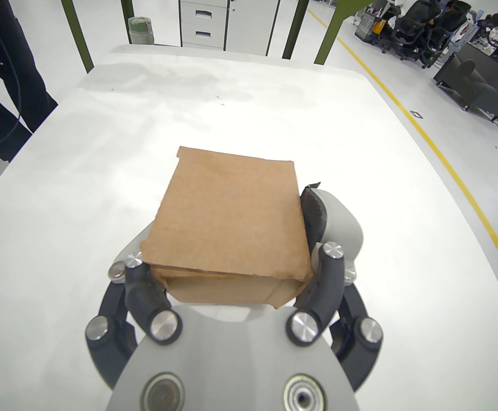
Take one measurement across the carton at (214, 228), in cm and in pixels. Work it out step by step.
Actual span ≈ 7.5 cm
Edge pixels: (154, 220), (306, 241)
Span in the image = √((306 − 154)² + (241 − 220)²) = 153 px
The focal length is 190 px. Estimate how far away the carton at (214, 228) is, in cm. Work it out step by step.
Depth = focal length × actual span ÷ span in the image = 190 × 7.5 ÷ 153 = 9.3 cm
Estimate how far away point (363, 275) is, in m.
0.17
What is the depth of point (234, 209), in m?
0.10
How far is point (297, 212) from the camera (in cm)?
10.0
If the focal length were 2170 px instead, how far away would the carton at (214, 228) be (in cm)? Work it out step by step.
Depth = focal length × actual span ÷ span in the image = 2170 × 7.5 ÷ 153 = 106.4 cm
